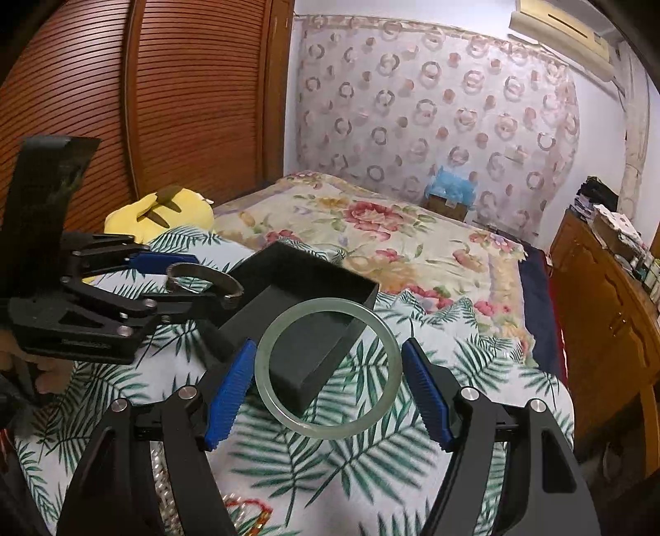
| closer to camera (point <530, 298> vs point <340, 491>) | point <340, 491> |
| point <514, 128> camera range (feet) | 4 |
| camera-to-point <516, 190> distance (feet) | 5 |
